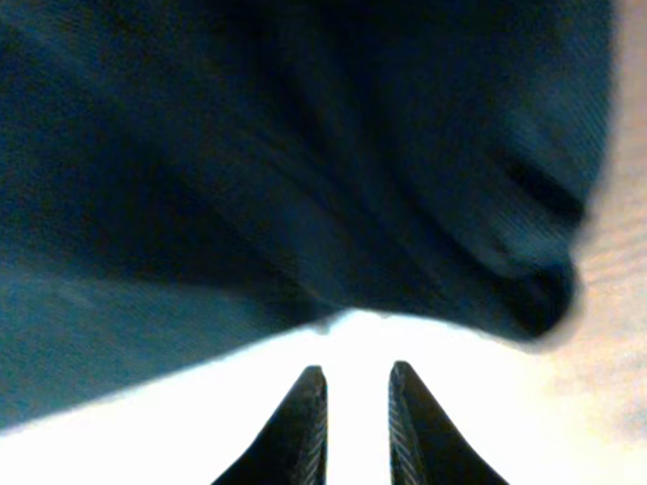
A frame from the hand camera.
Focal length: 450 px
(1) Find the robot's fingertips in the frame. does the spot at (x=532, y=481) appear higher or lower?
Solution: Lower
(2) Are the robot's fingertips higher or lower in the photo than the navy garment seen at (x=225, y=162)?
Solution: Lower
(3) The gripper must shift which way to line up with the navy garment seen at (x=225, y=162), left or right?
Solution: Left
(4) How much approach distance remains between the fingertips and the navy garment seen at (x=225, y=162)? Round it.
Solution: About 1cm
